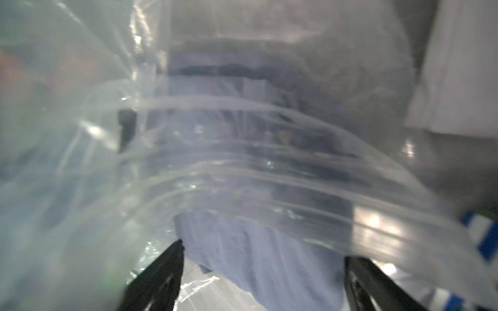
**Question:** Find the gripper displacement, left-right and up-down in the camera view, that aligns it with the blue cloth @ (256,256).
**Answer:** Roughly 1 millimeter right and 40 millimeters down.

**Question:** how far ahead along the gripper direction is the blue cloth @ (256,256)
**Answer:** 25 millimeters forward.

